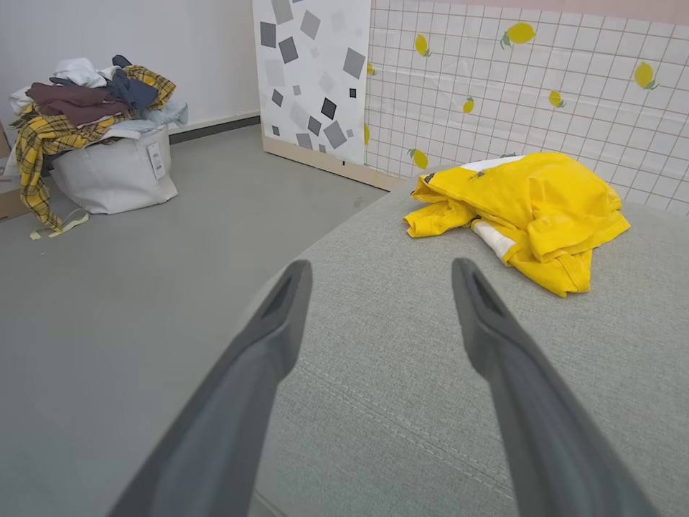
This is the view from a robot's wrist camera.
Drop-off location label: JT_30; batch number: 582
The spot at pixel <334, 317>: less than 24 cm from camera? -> no
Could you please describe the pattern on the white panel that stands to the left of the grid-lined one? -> It has scattered, tilted squares in shades of grey and black.
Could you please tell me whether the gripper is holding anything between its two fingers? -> No, there is nothing held between the gripper's fingers.
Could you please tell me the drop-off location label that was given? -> The drop-off location label is JT_30.
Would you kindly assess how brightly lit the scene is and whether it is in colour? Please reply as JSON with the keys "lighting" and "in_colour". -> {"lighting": "bright and even", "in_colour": true}
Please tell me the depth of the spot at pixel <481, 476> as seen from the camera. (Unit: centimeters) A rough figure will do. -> about 21 cm
